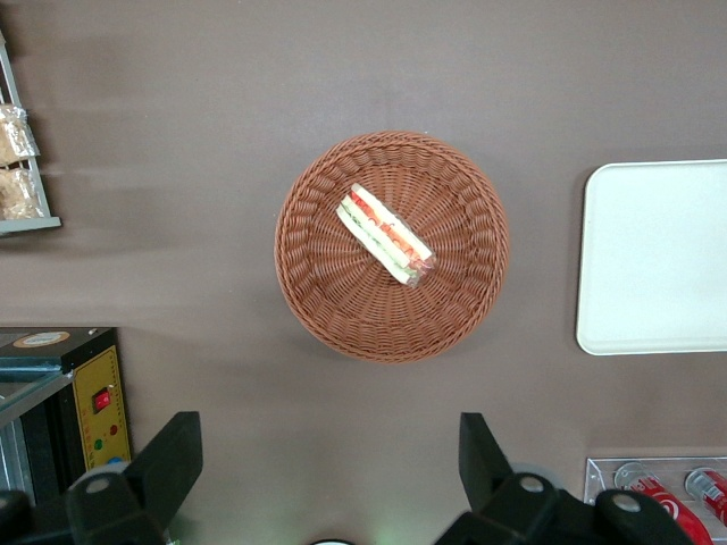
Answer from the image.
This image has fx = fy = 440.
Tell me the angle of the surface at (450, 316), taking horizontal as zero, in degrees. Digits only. 49
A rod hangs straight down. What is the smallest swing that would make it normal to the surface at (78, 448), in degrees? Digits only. 78
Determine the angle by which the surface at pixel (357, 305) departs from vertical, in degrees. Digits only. 84
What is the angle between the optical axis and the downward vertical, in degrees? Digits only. 11
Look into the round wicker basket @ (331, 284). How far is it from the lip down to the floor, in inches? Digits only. 1.9
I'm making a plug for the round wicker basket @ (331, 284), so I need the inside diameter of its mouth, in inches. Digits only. 10.8
